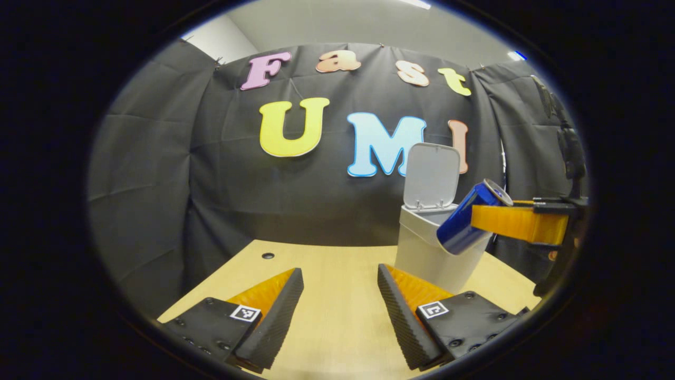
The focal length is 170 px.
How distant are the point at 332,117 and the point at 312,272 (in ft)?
2.496

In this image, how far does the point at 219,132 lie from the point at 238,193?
0.422 m

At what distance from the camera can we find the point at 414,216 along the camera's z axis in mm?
366

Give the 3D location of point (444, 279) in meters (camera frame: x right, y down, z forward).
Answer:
(0.229, 0.200, 0.257)

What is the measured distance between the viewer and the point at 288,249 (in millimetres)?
757

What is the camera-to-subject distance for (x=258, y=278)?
495 mm

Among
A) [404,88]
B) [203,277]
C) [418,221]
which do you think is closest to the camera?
[418,221]

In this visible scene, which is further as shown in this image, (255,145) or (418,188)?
(255,145)

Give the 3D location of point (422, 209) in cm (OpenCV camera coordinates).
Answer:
(27.4, 4.9, 47.6)

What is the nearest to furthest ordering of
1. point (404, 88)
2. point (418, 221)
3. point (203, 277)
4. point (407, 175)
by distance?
point (418, 221), point (407, 175), point (404, 88), point (203, 277)

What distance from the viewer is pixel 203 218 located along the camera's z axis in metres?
0.795

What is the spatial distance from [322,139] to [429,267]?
0.693 metres

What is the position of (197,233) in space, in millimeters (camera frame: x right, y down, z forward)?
(-903, 284, 809)

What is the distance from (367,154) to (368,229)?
1.316 feet

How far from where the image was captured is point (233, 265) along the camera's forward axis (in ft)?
1.802

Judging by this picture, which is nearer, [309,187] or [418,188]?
[418,188]

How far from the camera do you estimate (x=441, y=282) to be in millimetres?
258

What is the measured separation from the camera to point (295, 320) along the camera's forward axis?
0.319m

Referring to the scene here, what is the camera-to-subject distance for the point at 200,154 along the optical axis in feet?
2.423

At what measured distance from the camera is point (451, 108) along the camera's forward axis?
2.244 feet

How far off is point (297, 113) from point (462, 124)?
91.5cm

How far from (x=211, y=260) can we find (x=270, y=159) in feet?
2.887

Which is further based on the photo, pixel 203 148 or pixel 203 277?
pixel 203 277
